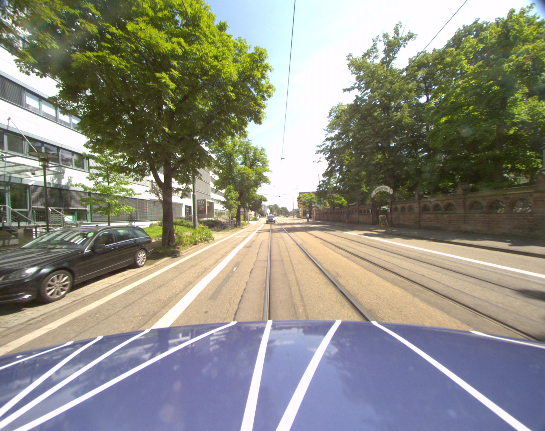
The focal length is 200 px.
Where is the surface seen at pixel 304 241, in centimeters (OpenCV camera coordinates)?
(190, 153, 1214)

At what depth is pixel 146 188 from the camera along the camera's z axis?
81.6 feet

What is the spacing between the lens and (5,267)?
3867mm

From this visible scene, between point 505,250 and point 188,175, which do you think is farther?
point 188,175

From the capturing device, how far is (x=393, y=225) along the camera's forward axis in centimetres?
1835

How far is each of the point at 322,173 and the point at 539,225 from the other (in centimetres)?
3795

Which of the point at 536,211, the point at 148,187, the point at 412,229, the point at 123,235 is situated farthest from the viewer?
the point at 148,187

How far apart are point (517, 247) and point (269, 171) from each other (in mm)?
23521

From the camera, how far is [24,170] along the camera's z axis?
12.6m

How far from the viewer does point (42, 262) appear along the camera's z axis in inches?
164

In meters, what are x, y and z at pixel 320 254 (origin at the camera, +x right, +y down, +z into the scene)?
(1.92, 1.55, 8.11)

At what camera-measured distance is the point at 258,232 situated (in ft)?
64.1

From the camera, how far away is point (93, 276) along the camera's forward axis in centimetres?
500

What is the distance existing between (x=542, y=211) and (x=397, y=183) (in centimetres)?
1968

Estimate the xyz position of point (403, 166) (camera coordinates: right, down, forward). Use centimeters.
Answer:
(1341, -498, 2100)

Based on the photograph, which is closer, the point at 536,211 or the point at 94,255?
the point at 94,255

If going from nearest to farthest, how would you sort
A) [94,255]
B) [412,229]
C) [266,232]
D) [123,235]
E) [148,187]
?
1. [94,255]
2. [123,235]
3. [412,229]
4. [266,232]
5. [148,187]

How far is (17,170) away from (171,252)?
472 inches

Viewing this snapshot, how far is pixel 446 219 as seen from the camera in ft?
42.1

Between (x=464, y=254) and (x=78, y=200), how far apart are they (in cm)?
2525

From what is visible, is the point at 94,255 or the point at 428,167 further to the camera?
the point at 428,167

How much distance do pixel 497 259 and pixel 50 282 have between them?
12.1 meters

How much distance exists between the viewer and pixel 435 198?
13.7 m
